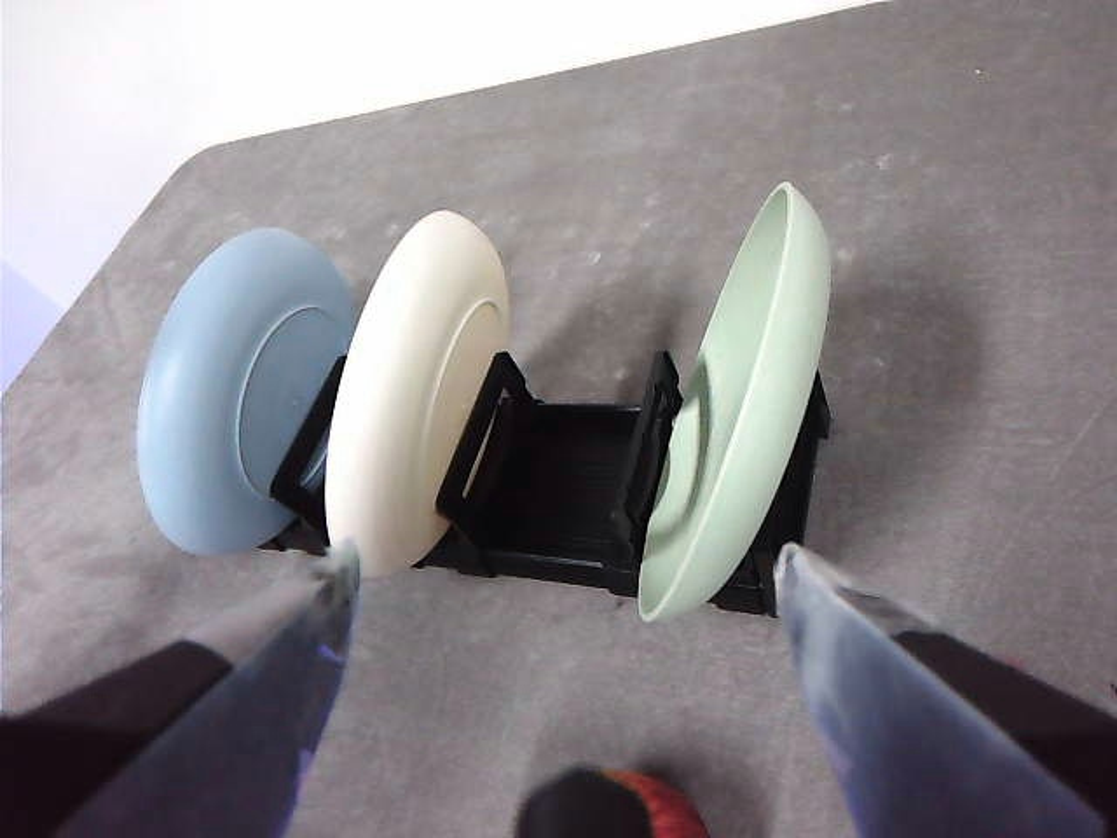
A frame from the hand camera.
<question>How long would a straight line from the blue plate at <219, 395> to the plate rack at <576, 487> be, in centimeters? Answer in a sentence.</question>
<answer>The distance of the blue plate at <219, 395> from the plate rack at <576, 487> is about 20.5 cm.</answer>
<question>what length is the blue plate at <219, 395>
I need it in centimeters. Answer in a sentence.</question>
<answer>The true length of the blue plate at <219, 395>, not its pixel size, is 19.0 cm.</answer>
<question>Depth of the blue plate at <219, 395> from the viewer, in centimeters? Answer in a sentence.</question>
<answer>Looking through the camera, the blue plate at <219, 395> is about 41.8 cm away.</answer>
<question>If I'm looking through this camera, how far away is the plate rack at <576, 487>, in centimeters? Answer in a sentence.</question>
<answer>The range from the camera to the plate rack at <576, 487> is 47.2 cm.</answer>
